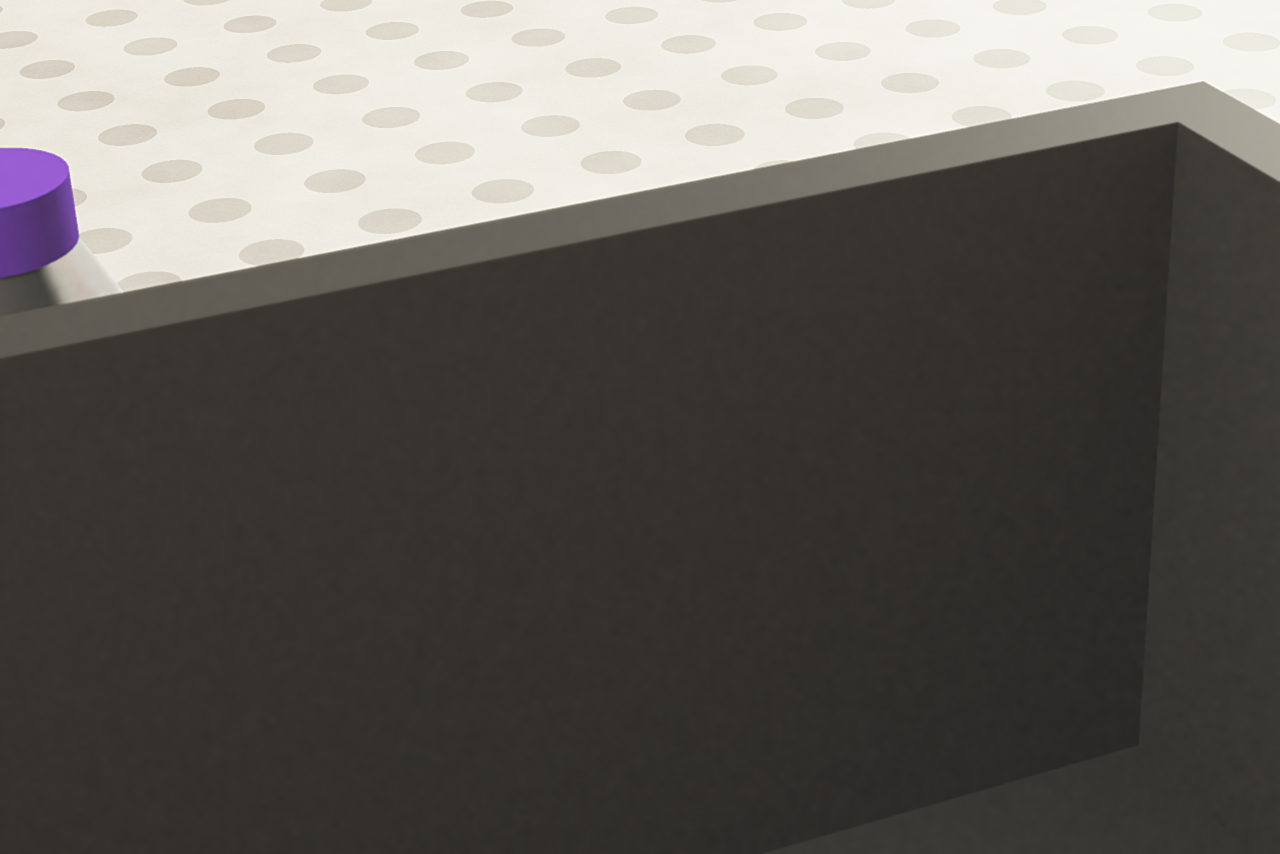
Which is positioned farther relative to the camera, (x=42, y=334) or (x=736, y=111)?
(x=736, y=111)

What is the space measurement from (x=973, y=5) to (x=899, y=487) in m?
0.43

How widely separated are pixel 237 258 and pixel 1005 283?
0.31m

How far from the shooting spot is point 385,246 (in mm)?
366

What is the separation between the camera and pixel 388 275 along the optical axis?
35.7 cm

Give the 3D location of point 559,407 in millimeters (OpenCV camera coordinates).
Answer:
(-12, -3, 375)

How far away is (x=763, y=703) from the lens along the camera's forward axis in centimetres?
41.4

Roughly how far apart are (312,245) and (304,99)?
0.355 feet

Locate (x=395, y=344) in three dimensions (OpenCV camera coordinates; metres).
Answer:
(-0.034, -0.012, 0.360)

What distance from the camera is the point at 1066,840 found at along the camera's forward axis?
42.8cm

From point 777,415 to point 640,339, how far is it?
0.092 feet

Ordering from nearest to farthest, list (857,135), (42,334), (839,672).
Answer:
1. (42,334)
2. (839,672)
3. (857,135)

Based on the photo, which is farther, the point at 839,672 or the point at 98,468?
the point at 839,672

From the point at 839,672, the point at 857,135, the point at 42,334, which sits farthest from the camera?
the point at 857,135

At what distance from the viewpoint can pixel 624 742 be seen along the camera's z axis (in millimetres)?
407

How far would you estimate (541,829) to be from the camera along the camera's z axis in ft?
1.34

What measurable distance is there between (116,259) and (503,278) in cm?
32.2

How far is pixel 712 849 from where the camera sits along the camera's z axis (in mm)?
423

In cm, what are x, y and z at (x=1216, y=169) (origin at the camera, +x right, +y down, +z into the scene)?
(8.7, -3.9, 38.9)

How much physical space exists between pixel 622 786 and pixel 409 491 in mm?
69

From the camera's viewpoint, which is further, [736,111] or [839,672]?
[736,111]

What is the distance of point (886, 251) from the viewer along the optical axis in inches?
15.18

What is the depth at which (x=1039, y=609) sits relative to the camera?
0.43m
